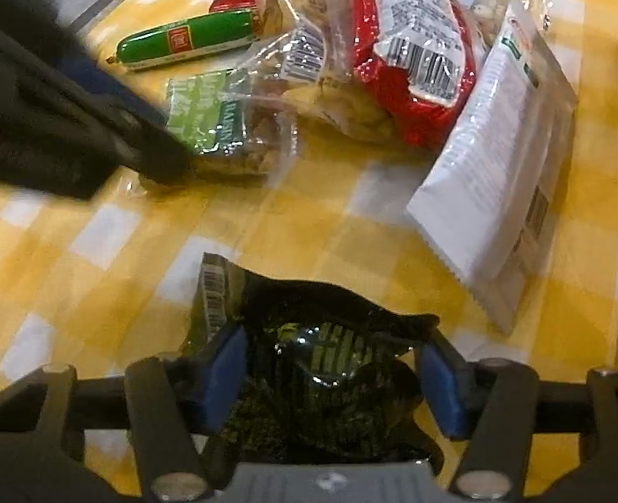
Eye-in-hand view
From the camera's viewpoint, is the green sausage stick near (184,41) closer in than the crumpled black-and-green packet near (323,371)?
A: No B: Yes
A: No
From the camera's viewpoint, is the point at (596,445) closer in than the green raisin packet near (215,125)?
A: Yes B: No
A: Yes
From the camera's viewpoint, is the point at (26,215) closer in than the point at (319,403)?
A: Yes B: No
B: No
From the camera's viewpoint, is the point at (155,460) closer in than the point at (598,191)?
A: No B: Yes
B: Yes
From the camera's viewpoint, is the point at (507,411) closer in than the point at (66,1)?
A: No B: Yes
B: Yes
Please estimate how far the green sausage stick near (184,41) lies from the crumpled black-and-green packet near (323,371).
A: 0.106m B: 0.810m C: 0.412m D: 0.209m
D: 0.209m
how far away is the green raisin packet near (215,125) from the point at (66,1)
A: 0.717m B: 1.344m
B: 1.344m
